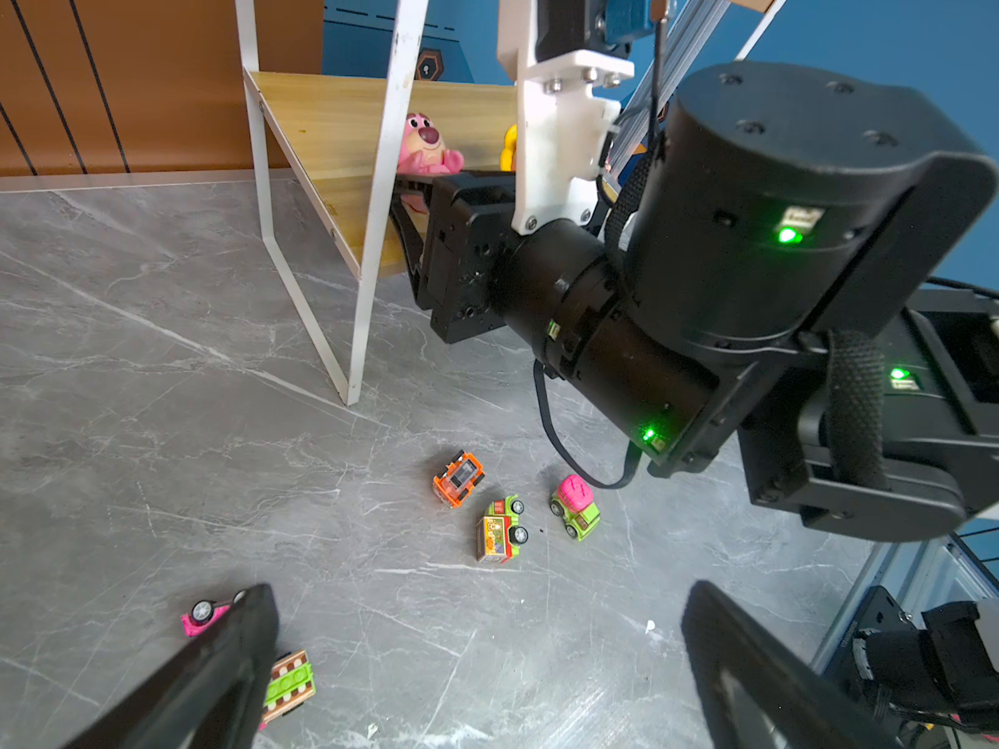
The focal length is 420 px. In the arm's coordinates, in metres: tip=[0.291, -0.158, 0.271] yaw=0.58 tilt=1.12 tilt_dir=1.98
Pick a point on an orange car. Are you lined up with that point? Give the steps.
Orange car: pixel (456, 482)
Going straight down, the gripper lands at: (352, 666)
Offset right in the image ~ 0.061 m
Offset up in the image ~ 0.122 m
Image right, in the arm's axes = (cos(yaw), sin(yaw)) = (cos(0.58), sin(0.58)) = (0.836, 0.548)
Image up, in the arm's axes = (-sin(yaw), cos(yaw)) = (-0.548, 0.836)
Move = offset right * image right + offset up * image up = 0.061 * (0.836, 0.548) + 0.122 * (-0.548, 0.836) = (-0.016, 0.135) m
Target = tip + move = (0.291, -0.158) + (-0.016, 0.135) = (0.275, -0.023) m
Length of the move = sqrt((-0.016)**2 + 0.135**2) = 0.136 m
Lined up (within 0.02 m)? 0.136 >= 0.02, so no
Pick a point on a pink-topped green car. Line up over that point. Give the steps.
Pink-topped green car: pixel (572, 503)
Going straight down, the gripper lands at: (352, 666)
Offset right in the image ~ 0.172 m
Offset up in the image ~ 0.116 m
Image right, in the arm's axes = (cos(yaw), sin(yaw)) = (cos(0.58), sin(0.58)) = (0.836, 0.548)
Image up, in the arm's axes = (-sin(yaw), cos(yaw)) = (-0.548, 0.836)
Move = offset right * image right + offset up * image up = 0.172 * (0.836, 0.548) + 0.116 * (-0.548, 0.836) = (0.080, 0.191) m
Target = tip + move = (0.291, -0.158) + (0.080, 0.191) = (0.371, 0.033) m
Length of the move = sqrt(0.080**2 + 0.191**2) = 0.207 m
Lined up before moving (within 0.02 m)? 0.207 >= 0.02, so no
